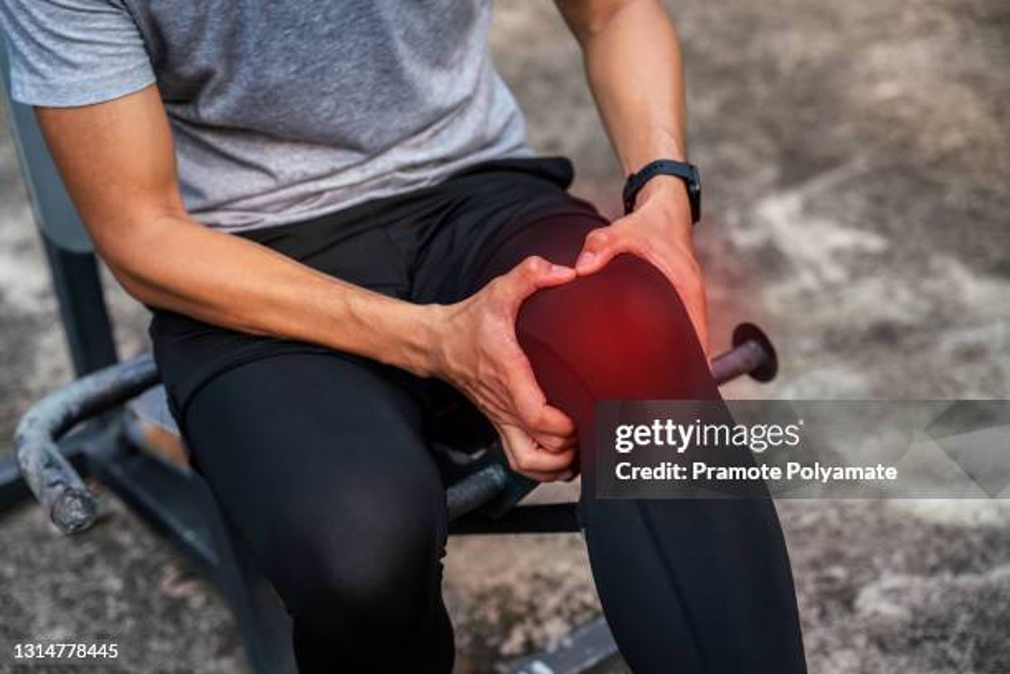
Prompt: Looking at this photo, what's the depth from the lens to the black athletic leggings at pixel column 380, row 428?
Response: Approx. 1.3 m

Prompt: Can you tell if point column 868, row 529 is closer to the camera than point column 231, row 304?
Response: No

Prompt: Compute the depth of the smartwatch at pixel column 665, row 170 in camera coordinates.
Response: Approx. 1.5 m

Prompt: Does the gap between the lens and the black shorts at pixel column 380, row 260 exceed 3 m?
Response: No

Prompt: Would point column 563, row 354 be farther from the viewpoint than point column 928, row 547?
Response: No

